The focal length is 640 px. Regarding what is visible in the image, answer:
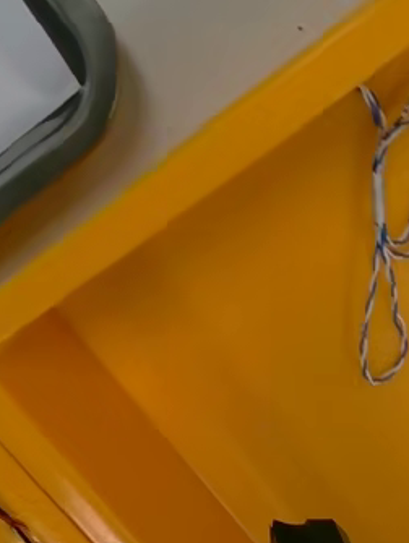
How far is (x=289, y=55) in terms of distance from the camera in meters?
0.244

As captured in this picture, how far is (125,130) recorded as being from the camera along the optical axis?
0.254m

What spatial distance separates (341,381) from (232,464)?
0.209ft

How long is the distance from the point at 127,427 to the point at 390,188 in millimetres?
146

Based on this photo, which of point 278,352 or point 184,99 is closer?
point 184,99

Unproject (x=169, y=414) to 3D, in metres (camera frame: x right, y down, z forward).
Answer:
(-0.016, 0.064, 0.295)

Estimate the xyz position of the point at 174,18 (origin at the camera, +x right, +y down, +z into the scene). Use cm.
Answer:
(-1.1, -9.7, 23.9)

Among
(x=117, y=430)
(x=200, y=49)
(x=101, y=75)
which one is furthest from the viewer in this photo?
(x=117, y=430)

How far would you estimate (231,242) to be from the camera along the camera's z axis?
0.875ft

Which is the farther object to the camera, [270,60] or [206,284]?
[206,284]

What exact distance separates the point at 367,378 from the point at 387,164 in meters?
0.091

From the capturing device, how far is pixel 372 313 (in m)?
0.275

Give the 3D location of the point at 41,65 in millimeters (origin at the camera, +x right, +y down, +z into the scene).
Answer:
(-64, -81, 242)

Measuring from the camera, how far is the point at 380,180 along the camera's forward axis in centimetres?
24.9

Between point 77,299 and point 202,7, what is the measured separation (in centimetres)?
13.1

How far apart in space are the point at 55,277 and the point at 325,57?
0.346ft

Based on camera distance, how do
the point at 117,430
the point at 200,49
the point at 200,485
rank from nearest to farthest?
the point at 200,49 → the point at 117,430 → the point at 200,485

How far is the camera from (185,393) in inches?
11.45

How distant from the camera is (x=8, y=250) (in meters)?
0.272

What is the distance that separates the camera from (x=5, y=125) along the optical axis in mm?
251

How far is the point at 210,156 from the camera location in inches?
7.52

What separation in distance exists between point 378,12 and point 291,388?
16.5 cm

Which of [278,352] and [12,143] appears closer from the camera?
[12,143]
